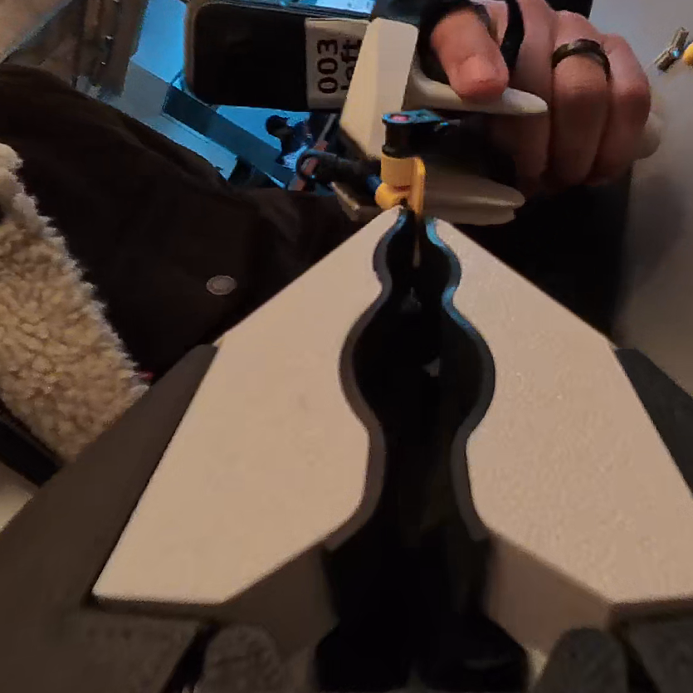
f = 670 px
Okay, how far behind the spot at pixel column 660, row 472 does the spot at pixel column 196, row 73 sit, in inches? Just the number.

8.2

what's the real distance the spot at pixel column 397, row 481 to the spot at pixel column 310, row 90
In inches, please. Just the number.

7.7

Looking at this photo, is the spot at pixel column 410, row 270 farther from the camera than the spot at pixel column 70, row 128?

No.

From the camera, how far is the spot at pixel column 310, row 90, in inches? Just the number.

11.6

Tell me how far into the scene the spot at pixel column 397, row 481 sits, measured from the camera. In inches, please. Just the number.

13.6

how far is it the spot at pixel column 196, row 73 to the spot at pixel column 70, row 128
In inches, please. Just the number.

7.2

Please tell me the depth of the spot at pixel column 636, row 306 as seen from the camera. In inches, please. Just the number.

10.5

